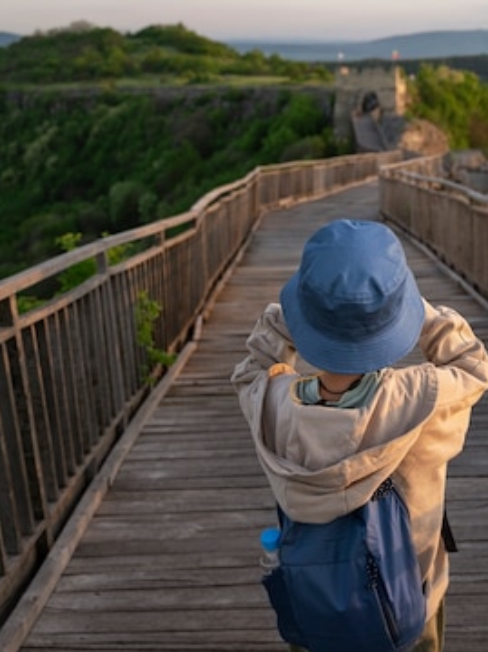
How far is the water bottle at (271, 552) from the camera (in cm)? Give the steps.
Edge pixels: (270, 527), (268, 571)
Real span ≈ 9.5 cm
Span in the image = √((270 - 268)² + (571 - 527)²) = 44 px
Focal length ≈ 950 px
Distance from the camera = focal length × real span / span in the image = 950 × 9.5 / 44 = 205.1 cm
